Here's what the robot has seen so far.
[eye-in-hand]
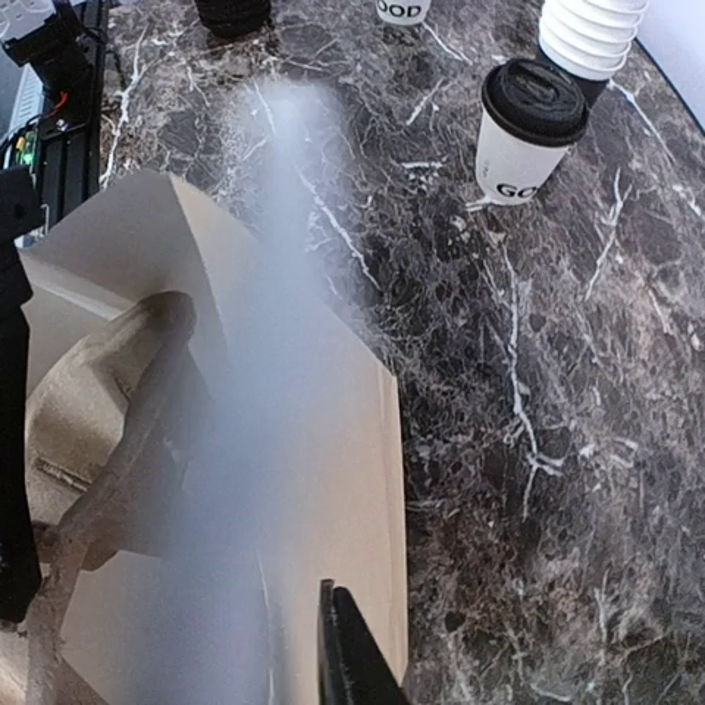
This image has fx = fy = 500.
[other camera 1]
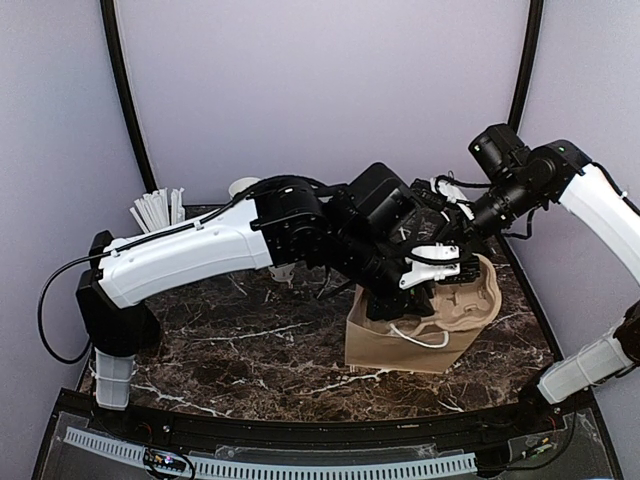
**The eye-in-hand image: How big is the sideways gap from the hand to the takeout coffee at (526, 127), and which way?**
171 mm right

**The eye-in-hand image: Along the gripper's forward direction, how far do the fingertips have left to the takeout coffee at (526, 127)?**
About 296 mm

